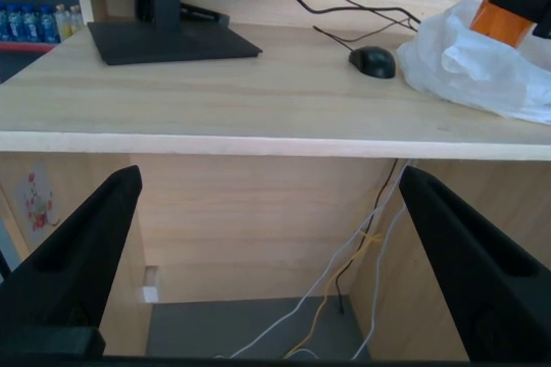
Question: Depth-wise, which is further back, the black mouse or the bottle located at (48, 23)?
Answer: the bottle

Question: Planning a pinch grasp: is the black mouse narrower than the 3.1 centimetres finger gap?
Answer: no

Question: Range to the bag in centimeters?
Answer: 33.7 centimetres

